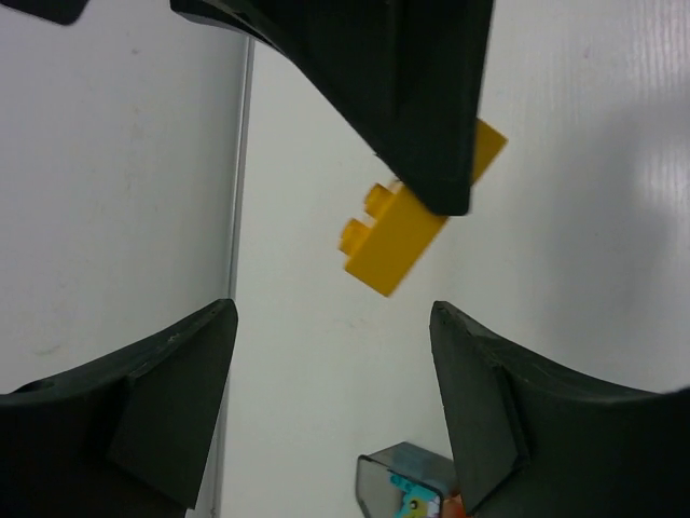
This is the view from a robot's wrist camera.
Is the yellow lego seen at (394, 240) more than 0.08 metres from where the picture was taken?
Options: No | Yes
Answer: Yes
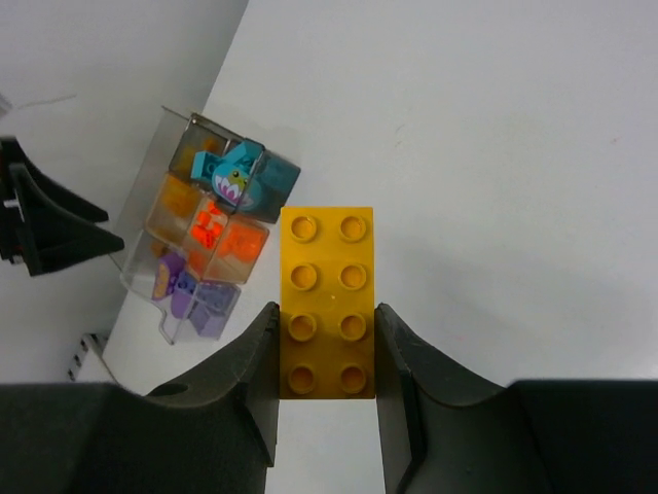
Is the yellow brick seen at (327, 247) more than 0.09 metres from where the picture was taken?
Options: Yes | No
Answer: Yes
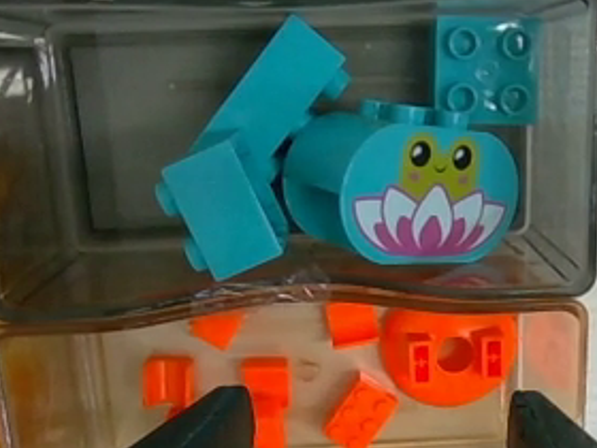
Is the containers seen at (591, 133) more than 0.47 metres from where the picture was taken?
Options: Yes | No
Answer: No
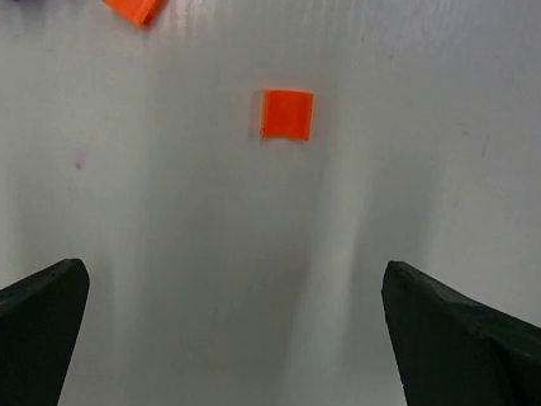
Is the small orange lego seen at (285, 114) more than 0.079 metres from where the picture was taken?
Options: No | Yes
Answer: Yes
